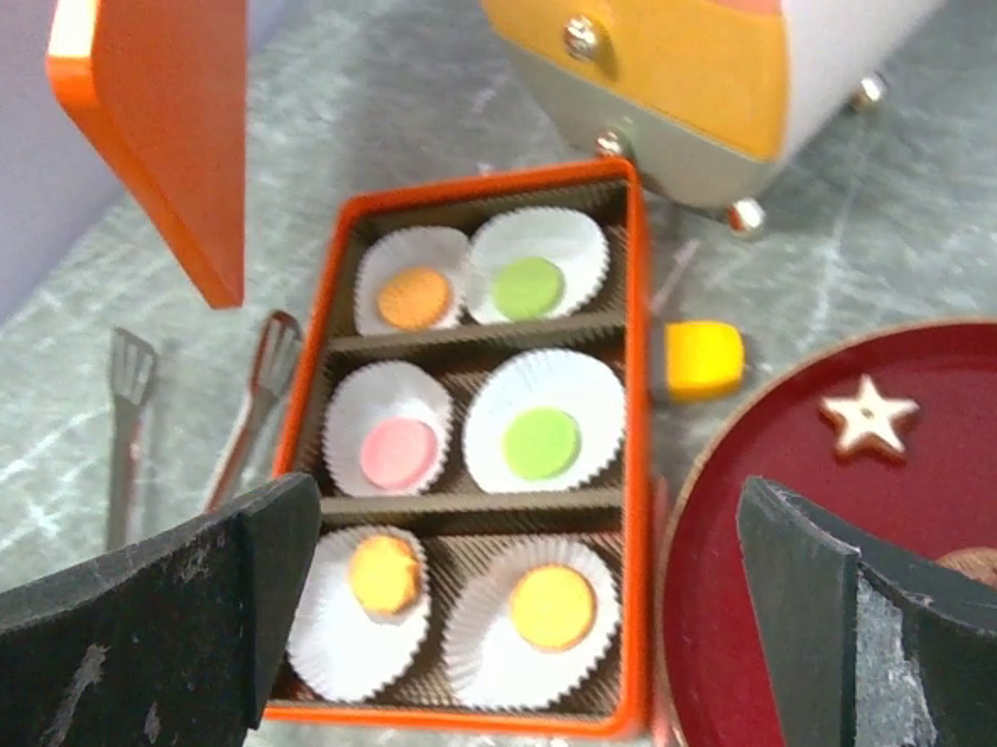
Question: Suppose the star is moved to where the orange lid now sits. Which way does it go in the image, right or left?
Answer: Left

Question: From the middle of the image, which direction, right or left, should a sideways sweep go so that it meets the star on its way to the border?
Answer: Right

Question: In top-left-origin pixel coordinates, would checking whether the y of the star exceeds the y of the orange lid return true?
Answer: Yes

